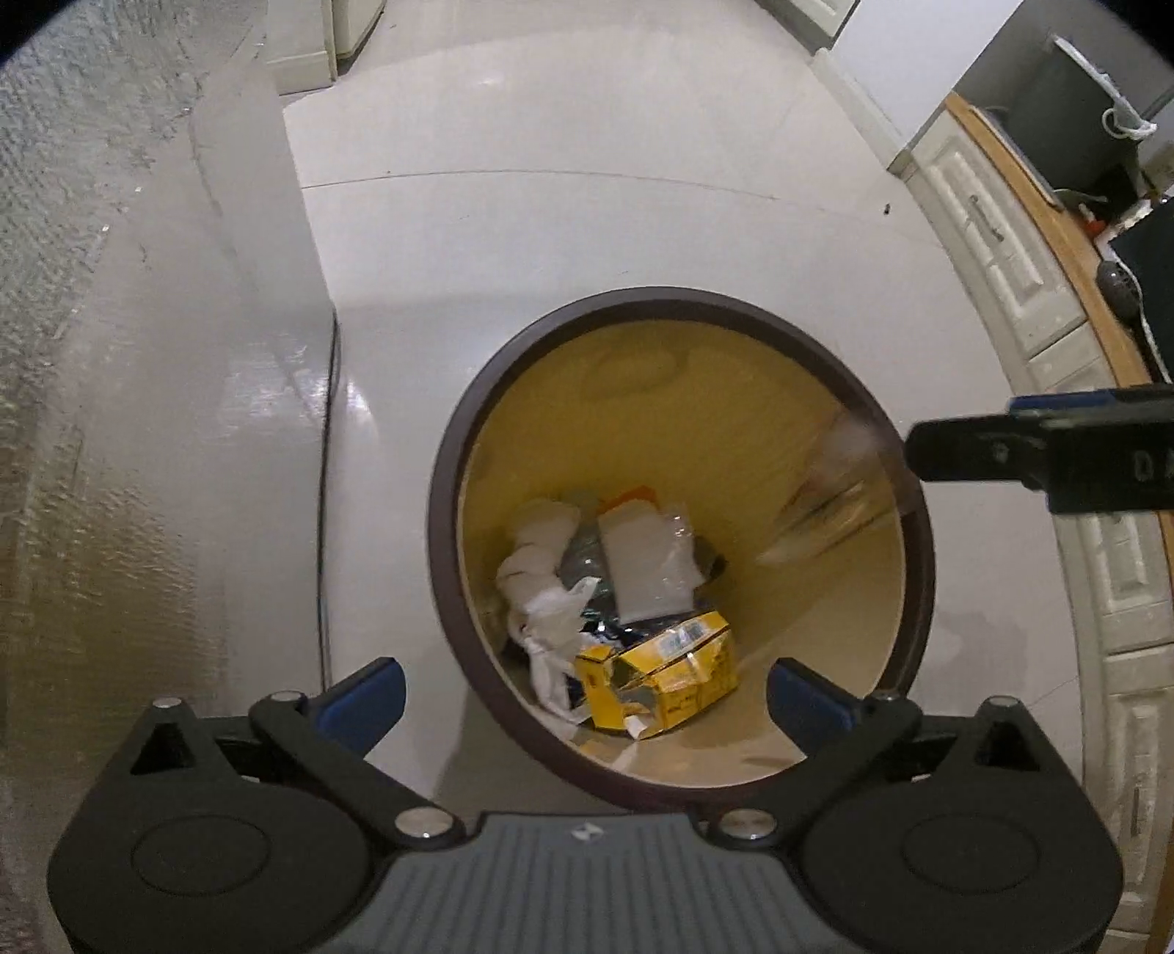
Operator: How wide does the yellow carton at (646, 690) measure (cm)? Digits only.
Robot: 5.8
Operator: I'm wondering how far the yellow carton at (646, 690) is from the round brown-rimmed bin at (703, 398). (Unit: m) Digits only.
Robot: 0.186
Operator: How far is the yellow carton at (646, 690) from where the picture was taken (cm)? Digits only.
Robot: 33.2
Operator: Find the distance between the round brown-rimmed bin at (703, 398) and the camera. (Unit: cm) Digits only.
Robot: 33.1
